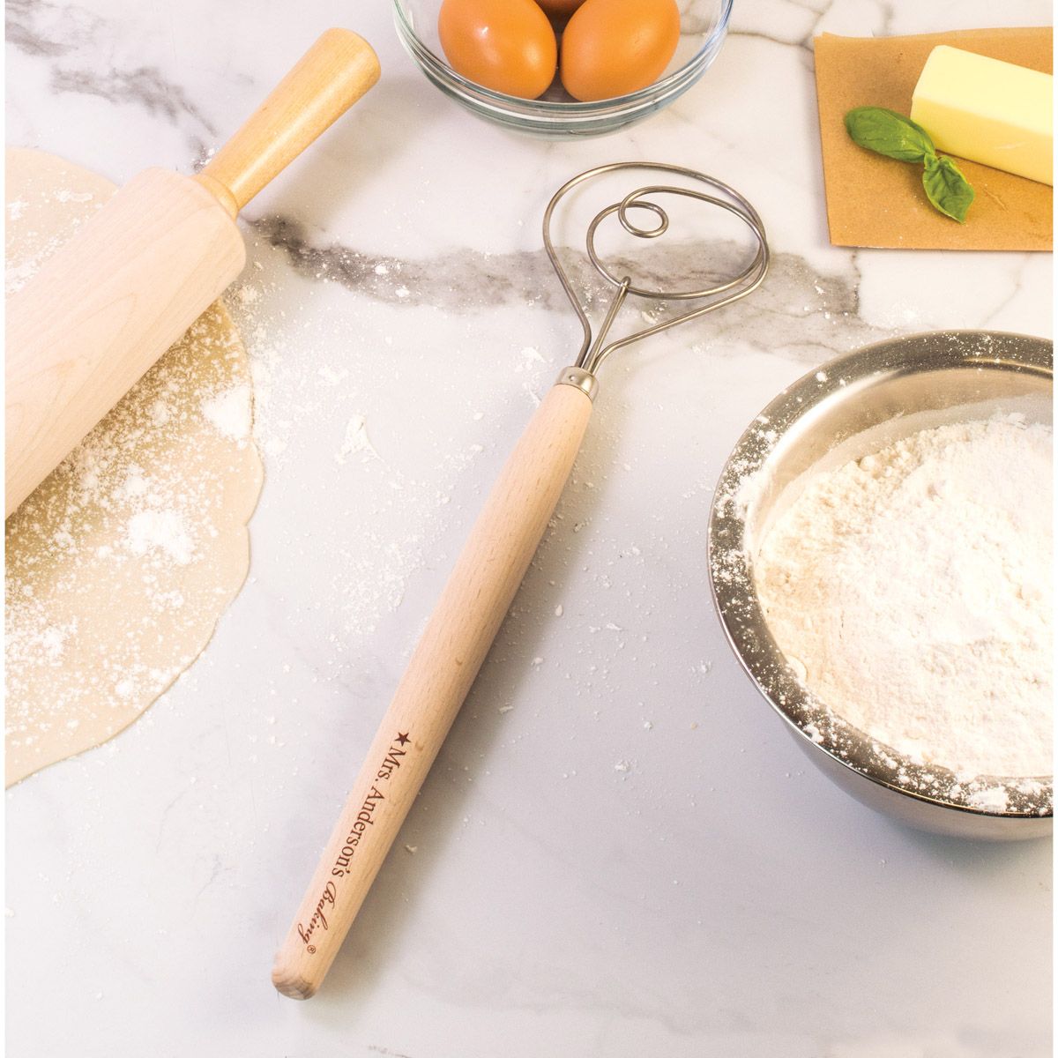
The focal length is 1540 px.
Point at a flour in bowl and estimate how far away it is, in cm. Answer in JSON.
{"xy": [927, 596], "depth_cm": 52.9}
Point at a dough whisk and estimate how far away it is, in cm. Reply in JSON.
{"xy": [494, 575], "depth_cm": 56.8}
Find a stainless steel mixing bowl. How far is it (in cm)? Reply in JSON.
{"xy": [840, 437], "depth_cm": 55.6}
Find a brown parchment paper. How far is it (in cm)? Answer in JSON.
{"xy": [898, 184], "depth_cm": 67.7}
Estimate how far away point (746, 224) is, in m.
0.67
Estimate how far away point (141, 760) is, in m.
0.57
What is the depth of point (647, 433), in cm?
63.0
